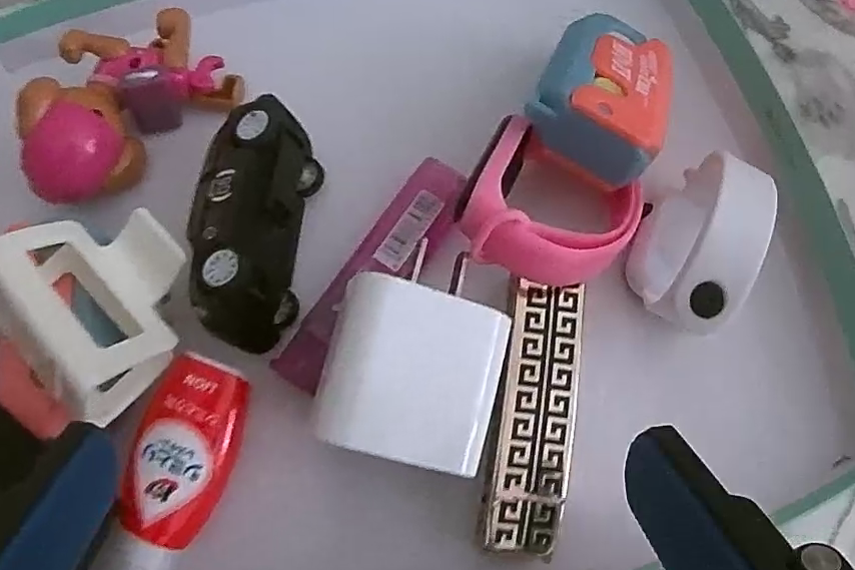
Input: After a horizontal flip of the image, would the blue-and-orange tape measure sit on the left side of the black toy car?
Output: Yes.
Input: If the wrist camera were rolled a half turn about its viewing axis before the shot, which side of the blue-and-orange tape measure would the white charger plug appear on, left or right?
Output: Right.
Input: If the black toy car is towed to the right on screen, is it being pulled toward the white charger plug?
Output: Yes.
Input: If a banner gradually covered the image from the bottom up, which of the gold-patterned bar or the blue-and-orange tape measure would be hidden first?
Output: The gold-patterned bar.
